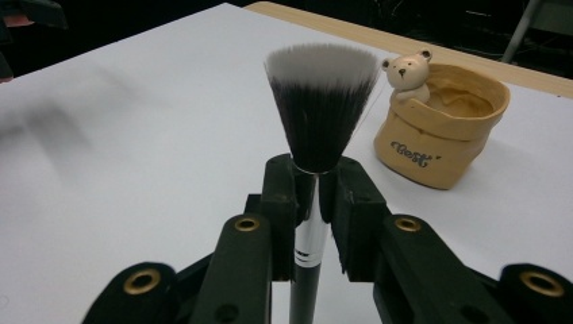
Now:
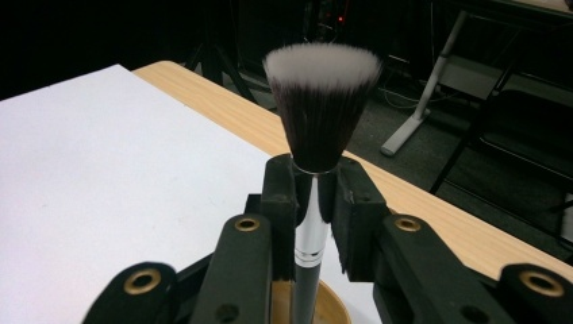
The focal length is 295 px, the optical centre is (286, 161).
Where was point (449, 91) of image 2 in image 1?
[542, 38]
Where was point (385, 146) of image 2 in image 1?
hidden
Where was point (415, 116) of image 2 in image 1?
hidden
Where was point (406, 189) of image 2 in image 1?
[519, 71]
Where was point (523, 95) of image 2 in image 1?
out of view
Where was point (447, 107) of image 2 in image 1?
[539, 60]
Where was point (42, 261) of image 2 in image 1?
[210, 114]
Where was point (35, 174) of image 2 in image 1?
[187, 69]
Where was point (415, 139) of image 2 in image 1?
hidden
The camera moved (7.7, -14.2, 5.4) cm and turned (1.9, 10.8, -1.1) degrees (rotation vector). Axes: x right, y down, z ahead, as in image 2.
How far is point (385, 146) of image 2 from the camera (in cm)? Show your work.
Same point in image 1: hidden, so can't triangulate
Estimated depth ≈ 142.9 cm
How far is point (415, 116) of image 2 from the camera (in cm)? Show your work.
Same point in image 1: hidden, so can't triangulate
Estimated depth ≈ 160.5 cm
